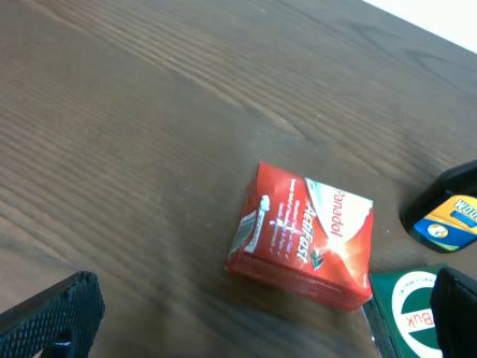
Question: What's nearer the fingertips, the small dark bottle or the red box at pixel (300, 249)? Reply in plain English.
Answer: The closer one is the red box.

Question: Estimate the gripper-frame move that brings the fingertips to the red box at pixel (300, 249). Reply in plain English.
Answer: You'd move 25 mm to the right, 63 mm down and 91 mm forward.

